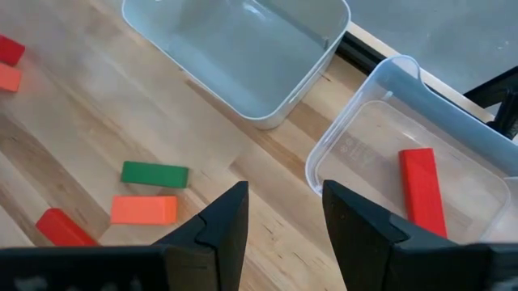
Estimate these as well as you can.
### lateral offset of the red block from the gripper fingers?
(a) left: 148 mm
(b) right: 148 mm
(b)

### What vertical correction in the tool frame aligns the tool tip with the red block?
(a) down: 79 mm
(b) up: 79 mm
(a)

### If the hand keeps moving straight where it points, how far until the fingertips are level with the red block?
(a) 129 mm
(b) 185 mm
(a)

